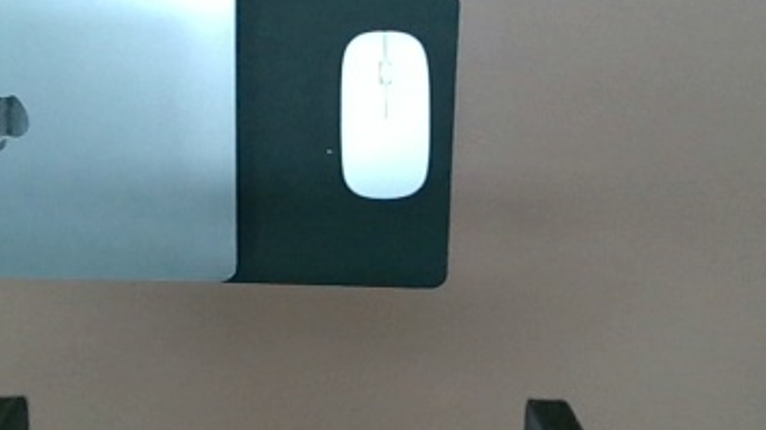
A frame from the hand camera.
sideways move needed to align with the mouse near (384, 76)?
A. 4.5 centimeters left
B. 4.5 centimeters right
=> B
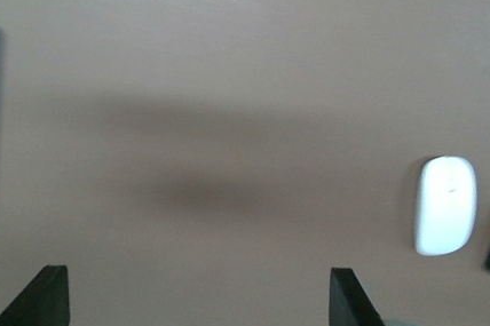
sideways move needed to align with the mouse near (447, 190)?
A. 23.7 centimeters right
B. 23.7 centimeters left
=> A
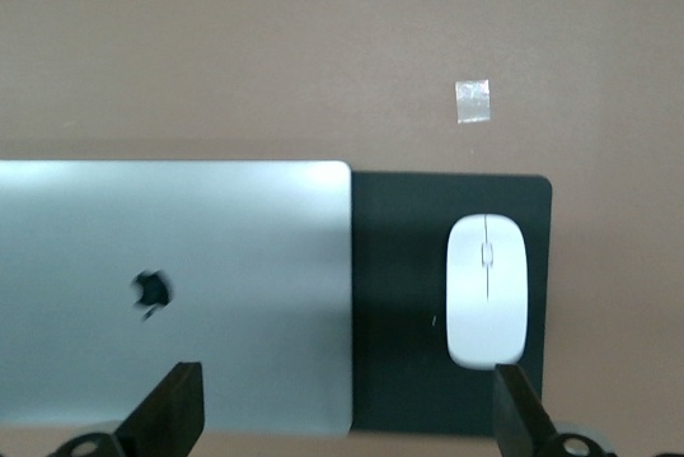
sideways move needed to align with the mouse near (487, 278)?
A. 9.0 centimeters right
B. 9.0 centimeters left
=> A
